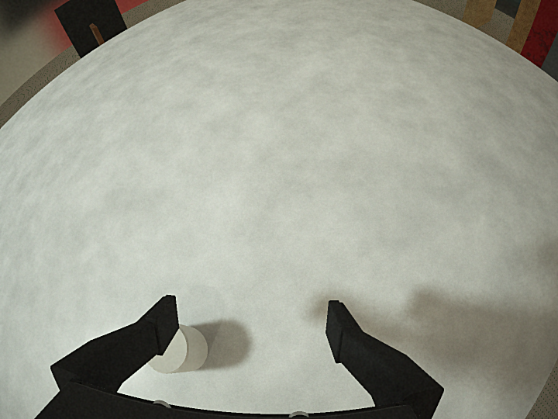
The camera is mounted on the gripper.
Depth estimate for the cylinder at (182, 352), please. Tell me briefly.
About 155 millimeters.
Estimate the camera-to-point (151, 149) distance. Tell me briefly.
It's about 302 millimeters away.
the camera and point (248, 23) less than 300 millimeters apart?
no
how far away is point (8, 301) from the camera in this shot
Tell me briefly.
About 218 millimeters from the camera.
